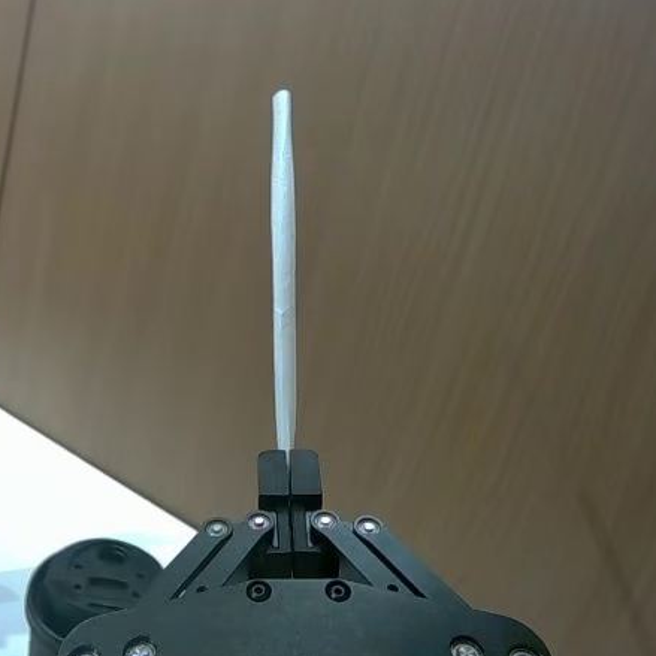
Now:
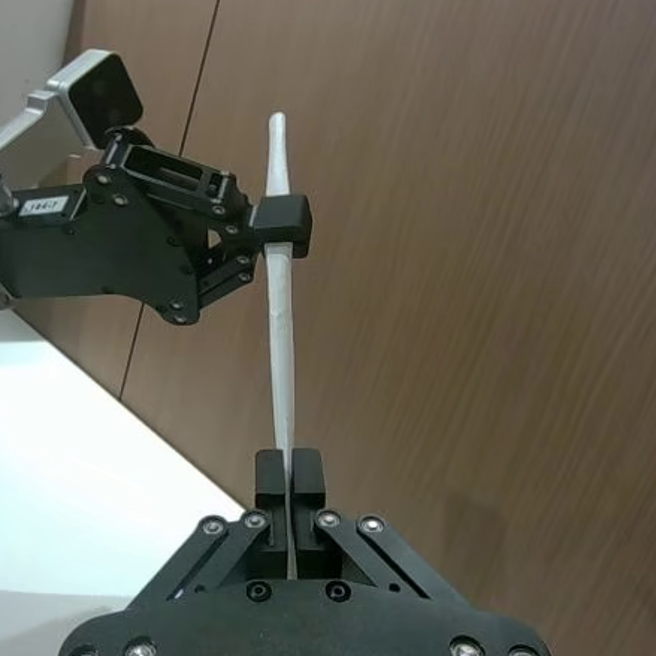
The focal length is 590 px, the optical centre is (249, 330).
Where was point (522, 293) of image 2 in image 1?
[338, 249]
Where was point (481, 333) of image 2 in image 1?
[307, 287]
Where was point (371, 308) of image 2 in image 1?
[211, 272]
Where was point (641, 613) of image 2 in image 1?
[444, 507]
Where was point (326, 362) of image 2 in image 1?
[173, 326]
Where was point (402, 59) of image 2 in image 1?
[223, 36]
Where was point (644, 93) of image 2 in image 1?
[422, 73]
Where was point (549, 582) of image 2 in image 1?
[375, 495]
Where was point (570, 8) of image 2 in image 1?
out of view
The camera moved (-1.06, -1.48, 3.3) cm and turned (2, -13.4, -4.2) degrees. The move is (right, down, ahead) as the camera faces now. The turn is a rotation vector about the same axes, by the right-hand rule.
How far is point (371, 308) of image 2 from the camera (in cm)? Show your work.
In image 1: (211, 272)
Lens distortion: small
With the camera's turn undone = (211, 272) rotated by (-2, 13.4, 4.2) degrees = (353, 295)
Parallax in x = 353 - 371 = -18 px
Pixels from centre = 353 - 249 = 104 px
Depth = (focal length * move right - pixels from centre * move ahead) / parallax = (590 * (-1.06) - 104 * 3.3) / (-18) = (-625.4 - 343.2) / (-18) = -968.6 / (-18) = 53.8 cm
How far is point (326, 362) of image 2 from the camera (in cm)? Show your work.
In image 1: (173, 326)
Lens distortion: small
With the camera's turn undone = (173, 326) rotated by (-2, 13.4, 4.2) degrees = (311, 346)
Parallax in y = 346 - 362 = -16 px
Pixels from centre = 346 - 330 = 16 px
Depth = (focal length * move down - pixels from centre * move ahead) / parallax = (590 * (-1.48) - 16 * 3.3) / (-16) = (-873.2 - 52.8) / (-16) = -926 / (-16) = 57.9 cm
